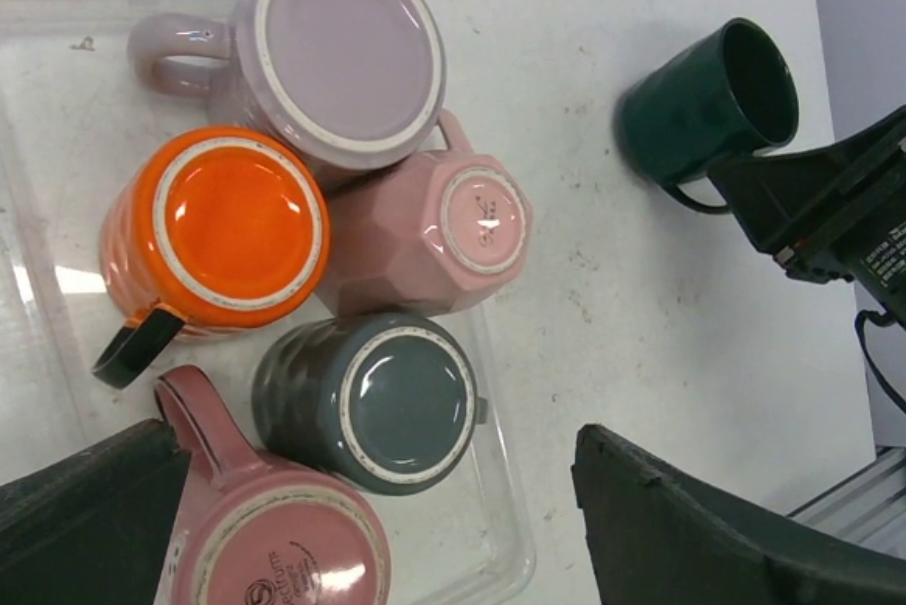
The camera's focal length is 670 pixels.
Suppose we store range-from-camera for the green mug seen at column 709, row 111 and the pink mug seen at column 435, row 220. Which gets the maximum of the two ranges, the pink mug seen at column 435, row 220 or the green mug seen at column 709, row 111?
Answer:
the green mug
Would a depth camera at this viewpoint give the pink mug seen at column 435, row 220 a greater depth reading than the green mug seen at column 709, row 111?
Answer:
no
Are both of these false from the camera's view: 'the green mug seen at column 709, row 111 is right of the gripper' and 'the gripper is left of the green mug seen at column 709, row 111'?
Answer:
no
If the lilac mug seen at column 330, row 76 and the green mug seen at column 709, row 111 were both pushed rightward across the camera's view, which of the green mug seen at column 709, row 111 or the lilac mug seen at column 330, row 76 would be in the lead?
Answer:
the green mug
